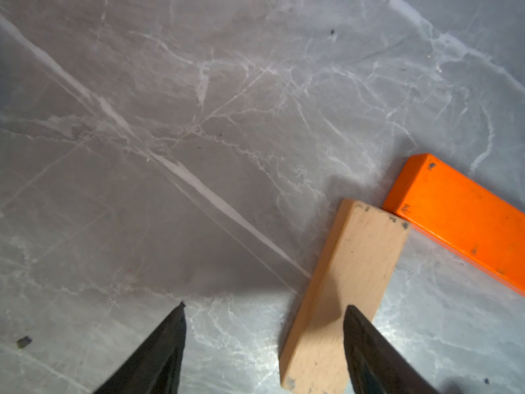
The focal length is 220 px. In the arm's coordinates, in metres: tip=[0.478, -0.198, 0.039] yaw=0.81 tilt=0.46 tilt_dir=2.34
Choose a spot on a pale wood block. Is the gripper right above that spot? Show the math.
Pale wood block: pixel (368, 234)
Going straight down, the gripper lands at: (266, 297)
Error right in the picture ≈ 0.046 m
Error up in the picture ≈ 0.033 m
Picture right, in the arm's axes = (cos(yaw), sin(yaw)) = (cos(0.81), sin(0.81)) = (0.689, 0.724)
Picture up, in the arm's axes = (-sin(yaw), cos(yaw)) = (-0.724, 0.689)
Move = error right * picture right + error up * picture up = 0.046 * (0.689, 0.724) + 0.033 * (-0.724, 0.689) = (0.008, 0.056) m
New position = tip + move = (0.478, -0.198) + (0.008, 0.056) = (0.486, -0.142) m
Length of the move = sqrt(0.008^2 + 0.056^2) = 0.057 m
Lined up (within 0.02 m)? 0.057 >= 0.02, so no
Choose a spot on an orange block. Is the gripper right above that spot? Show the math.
Orange block: pixel (471, 222)
Going straight down, the gripper lands at: (266, 297)
Error right in the picture ≈ 0.092 m
Error up in the picture ≈ 0.038 m
Picture right, in the arm's axes = (cos(yaw), sin(yaw)) = (cos(0.81), sin(0.81)) = (0.689, 0.724)
Picture up, in the arm's axes = (-sin(yaw), cos(yaw)) = (-0.724, 0.689)
Move = error right * picture right + error up * picture up = 0.092 * (0.689, 0.724) + 0.038 * (-0.724, 0.689) = (0.036, 0.093) m
New position = tip + move = (0.478, -0.198) + (0.036, 0.093) = (0.514, -0.105) m
Length of the move = sqrt(0.036^2 + 0.093^2) = 0.100 m
Lined up (within 0.02 m)? 0.100 >= 0.02, so no
